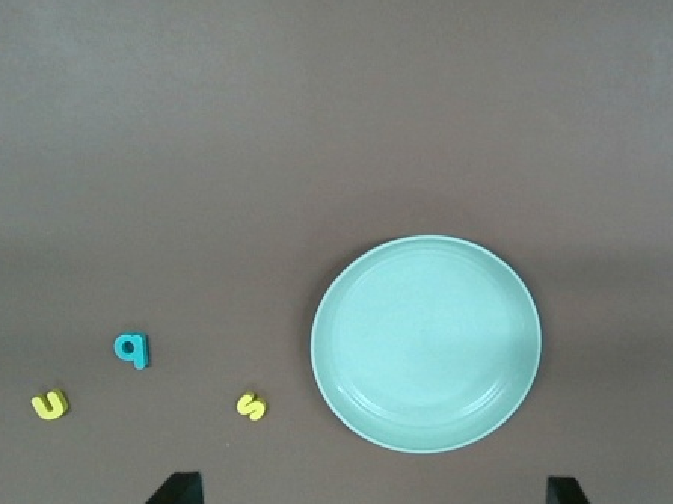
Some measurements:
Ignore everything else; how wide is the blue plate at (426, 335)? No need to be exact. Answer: Close to 0.20 metres.
